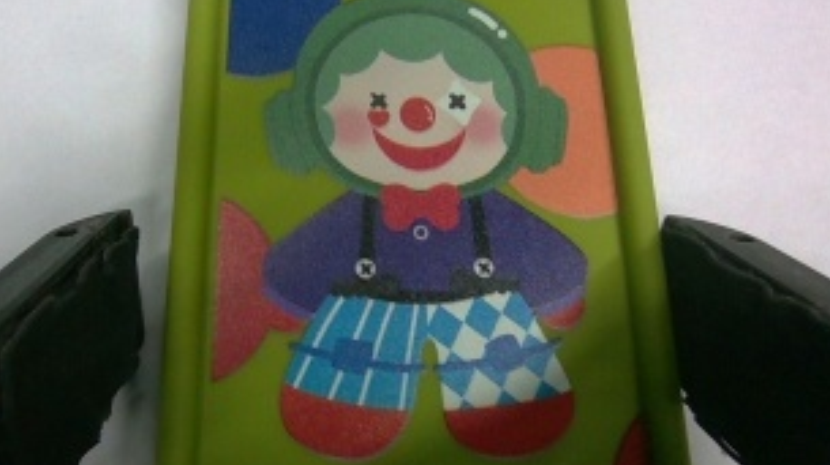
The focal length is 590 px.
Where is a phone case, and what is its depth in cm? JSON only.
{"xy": [420, 390], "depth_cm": 8.6}
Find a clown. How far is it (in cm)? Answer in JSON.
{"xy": [415, 110], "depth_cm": 9.6}
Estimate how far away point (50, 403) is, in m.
0.061
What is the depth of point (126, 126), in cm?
10.7
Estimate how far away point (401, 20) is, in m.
0.100
